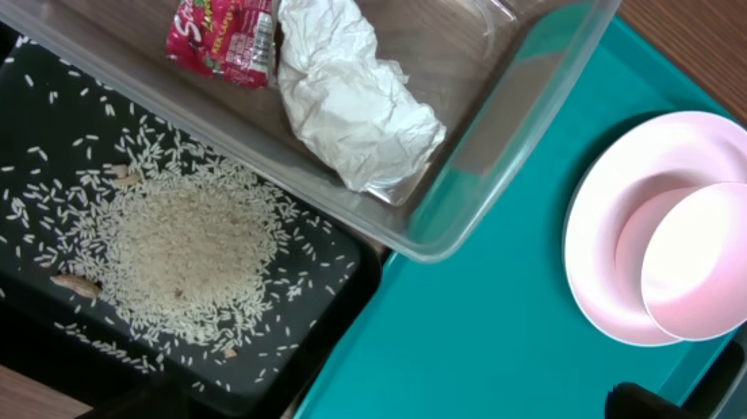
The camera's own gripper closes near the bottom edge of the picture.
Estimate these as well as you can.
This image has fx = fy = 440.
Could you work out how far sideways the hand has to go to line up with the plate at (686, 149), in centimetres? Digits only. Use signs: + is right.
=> 22.4
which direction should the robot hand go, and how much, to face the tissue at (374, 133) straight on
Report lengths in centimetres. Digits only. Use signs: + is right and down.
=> (-1.4, -1.8)
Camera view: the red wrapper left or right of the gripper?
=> left
